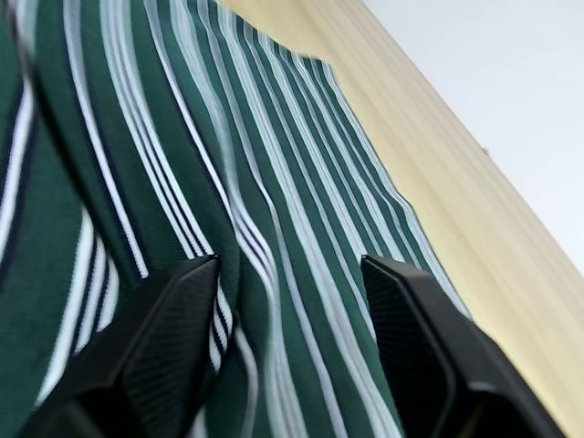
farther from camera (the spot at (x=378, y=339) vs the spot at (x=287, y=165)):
The spot at (x=287, y=165)
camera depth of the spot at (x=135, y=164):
0.10 metres
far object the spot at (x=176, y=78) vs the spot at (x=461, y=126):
The spot at (x=461, y=126)
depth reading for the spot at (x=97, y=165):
0.09 metres
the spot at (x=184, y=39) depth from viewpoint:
0.16 metres
